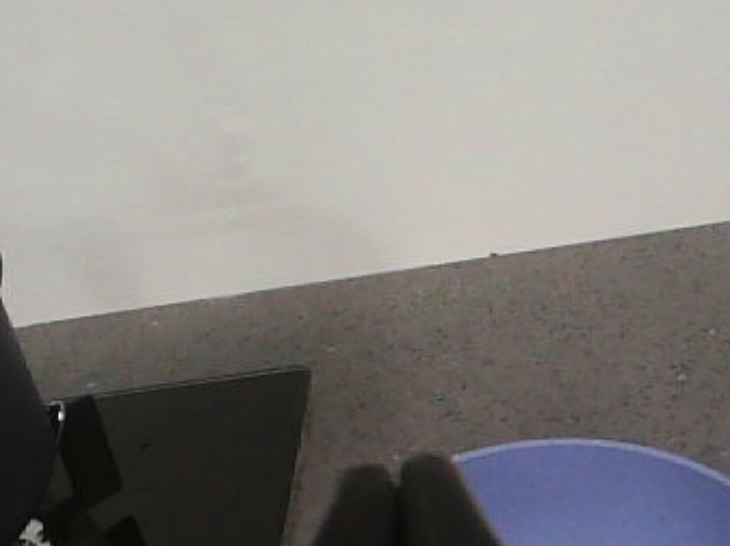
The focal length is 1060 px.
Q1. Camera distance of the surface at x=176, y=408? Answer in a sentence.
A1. I'd estimate 0.538 m.

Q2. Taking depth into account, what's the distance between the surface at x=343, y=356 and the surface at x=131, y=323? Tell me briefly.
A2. Somewhere around 0.151 m.

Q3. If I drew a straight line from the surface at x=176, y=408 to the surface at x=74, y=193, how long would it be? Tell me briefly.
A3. Around 0.159 m, point to point.

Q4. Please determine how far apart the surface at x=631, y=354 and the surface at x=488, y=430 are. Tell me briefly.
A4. Best guess: 0.085 m.

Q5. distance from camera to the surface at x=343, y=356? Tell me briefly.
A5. Roughly 0.561 m from the viewpoint.

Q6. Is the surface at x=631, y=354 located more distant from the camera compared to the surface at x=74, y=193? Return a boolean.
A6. False

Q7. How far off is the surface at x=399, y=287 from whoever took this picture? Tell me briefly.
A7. Approximately 0.615 m.

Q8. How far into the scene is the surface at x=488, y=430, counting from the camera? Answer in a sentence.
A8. It's 0.482 m away.

